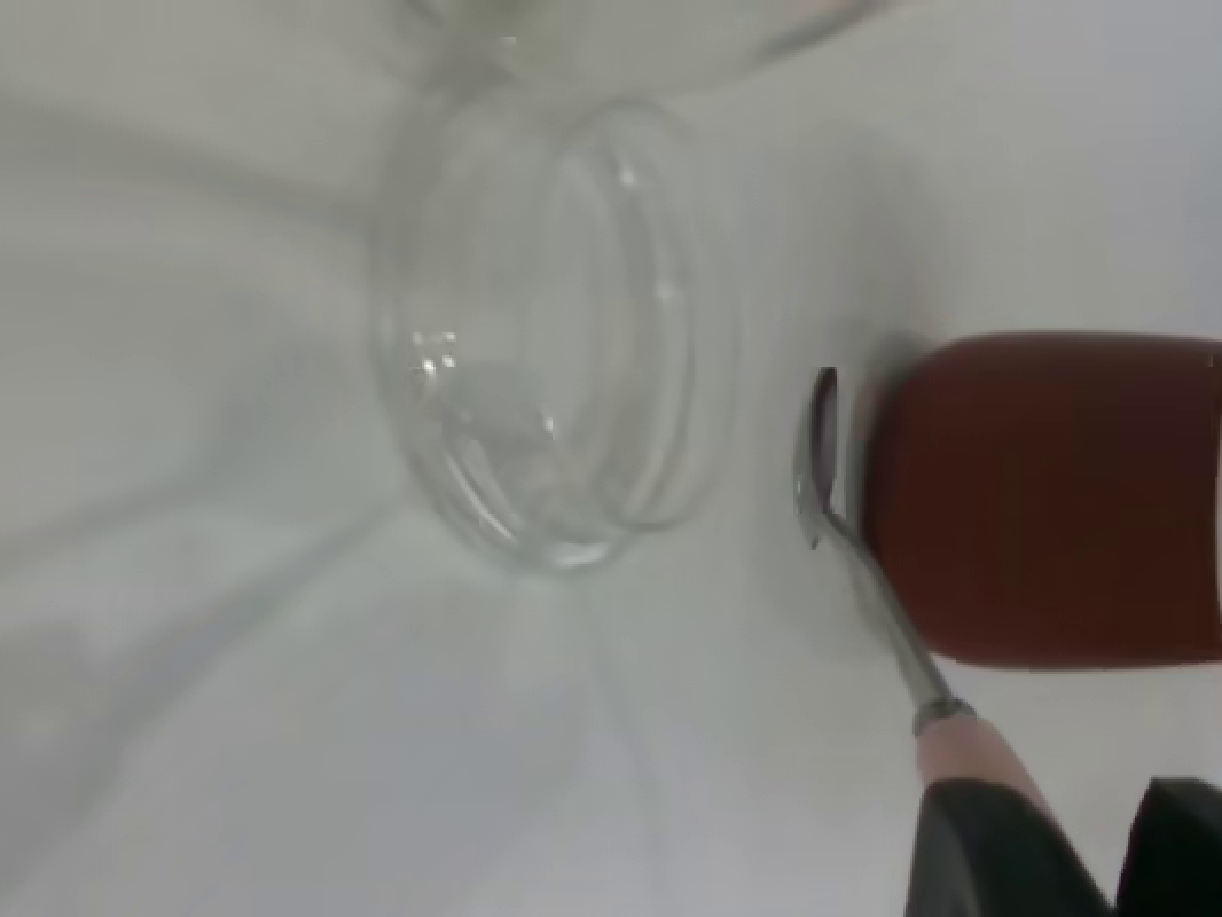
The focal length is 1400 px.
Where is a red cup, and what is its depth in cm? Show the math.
Pixel: (1058, 498)
Opposite edges: (1056, 335), (1056, 668)
Span in the image = 668 - 335 = 333 px
True span: about 8.9 cm
Depth = focal length * true span / span in the image = 1400 * 8.9 / 333 = 37.4 cm
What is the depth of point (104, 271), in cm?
19.0
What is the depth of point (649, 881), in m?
0.309
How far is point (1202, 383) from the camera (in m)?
0.345
